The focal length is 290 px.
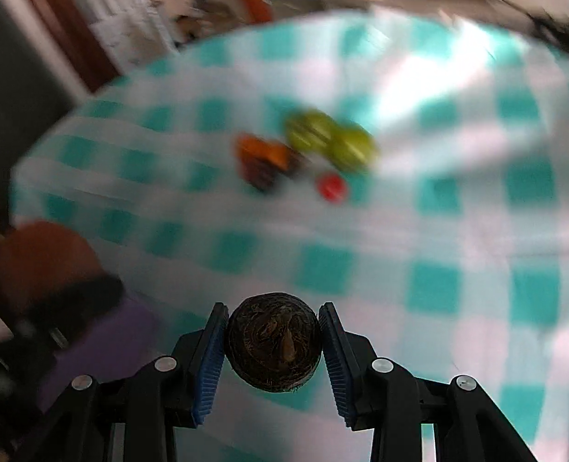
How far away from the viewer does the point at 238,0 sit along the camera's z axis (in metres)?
1.598

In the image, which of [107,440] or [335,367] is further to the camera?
[335,367]

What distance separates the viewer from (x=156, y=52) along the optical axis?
6.388ft

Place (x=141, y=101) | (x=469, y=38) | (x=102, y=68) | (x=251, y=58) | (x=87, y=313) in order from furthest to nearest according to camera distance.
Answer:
1. (x=102, y=68)
2. (x=141, y=101)
3. (x=251, y=58)
4. (x=469, y=38)
5. (x=87, y=313)

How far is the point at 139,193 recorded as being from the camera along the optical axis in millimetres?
403

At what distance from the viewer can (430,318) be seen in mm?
225

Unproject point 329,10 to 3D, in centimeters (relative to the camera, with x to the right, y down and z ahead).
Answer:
(18.2, -85.4, 85.3)

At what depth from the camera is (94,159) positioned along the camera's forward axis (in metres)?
0.364

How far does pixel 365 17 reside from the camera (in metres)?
0.292

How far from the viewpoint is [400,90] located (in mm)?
310

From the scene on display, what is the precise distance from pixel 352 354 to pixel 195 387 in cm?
5.0

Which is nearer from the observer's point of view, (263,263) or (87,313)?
(87,313)

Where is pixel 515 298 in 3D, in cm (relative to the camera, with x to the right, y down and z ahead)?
(22.0, 6.0, 19.8)

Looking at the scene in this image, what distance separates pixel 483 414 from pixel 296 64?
409mm

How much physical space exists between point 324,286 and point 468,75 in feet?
1.046

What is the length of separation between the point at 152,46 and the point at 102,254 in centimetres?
235.6

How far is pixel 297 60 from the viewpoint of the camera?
1.131 feet

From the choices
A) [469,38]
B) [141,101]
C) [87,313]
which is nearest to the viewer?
[87,313]

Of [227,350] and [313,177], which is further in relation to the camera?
[313,177]

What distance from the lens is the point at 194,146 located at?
433 mm

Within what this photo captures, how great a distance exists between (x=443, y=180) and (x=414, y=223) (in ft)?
0.204

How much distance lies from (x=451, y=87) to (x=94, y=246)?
0.575 metres

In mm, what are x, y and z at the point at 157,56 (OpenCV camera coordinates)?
(-1052, -1490, 1909)
